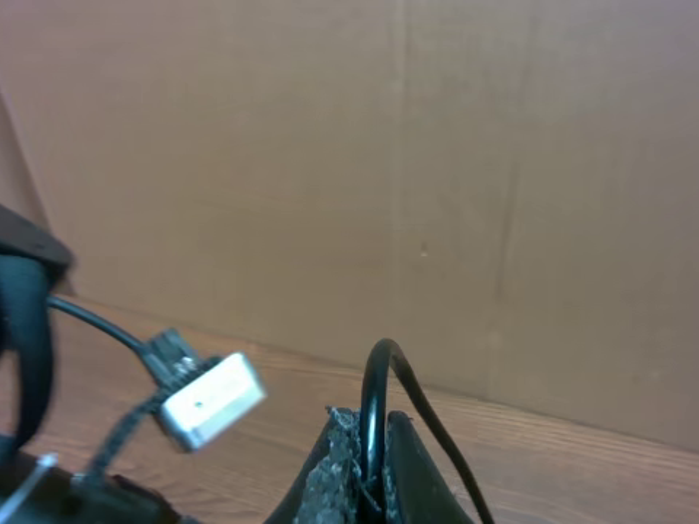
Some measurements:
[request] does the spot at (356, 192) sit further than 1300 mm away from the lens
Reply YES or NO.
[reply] NO
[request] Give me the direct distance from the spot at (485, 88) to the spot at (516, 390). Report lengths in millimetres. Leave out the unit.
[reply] 408
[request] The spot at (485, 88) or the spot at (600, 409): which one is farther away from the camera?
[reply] spot at (600, 409)
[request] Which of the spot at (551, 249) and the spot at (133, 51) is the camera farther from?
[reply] spot at (133, 51)
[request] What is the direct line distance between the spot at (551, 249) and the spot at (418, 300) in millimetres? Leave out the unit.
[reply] 190
